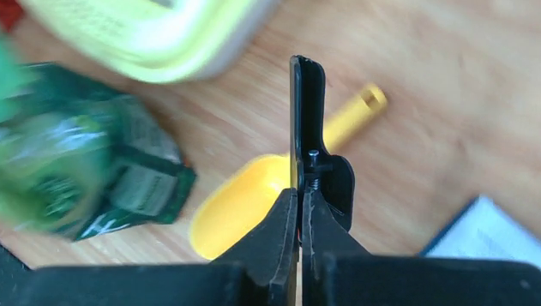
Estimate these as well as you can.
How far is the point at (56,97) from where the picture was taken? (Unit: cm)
The depth is 31.6 cm.
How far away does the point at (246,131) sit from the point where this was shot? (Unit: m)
Looks like 0.408 m.
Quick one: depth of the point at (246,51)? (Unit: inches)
16.5 in from the camera.
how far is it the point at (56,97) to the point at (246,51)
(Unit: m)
Roughly 0.195 m in a straight line.
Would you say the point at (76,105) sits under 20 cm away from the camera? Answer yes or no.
no
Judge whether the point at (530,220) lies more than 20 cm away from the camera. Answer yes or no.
yes
